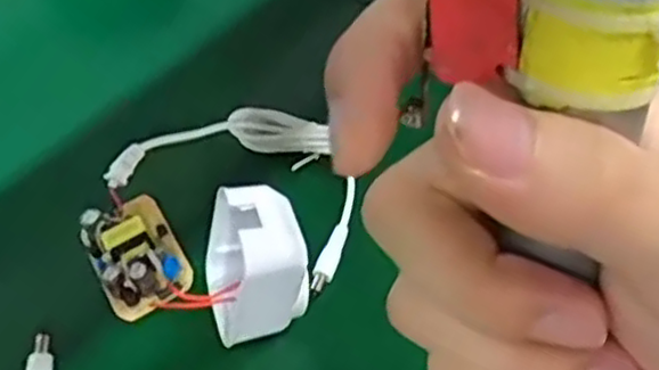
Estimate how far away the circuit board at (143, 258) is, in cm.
35.9
